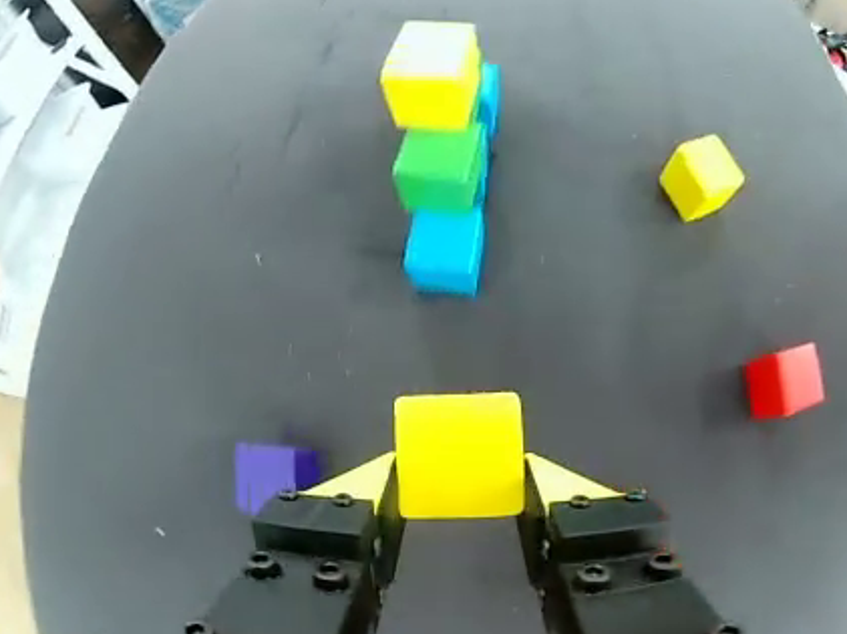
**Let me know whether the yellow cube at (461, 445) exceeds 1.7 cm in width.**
Yes

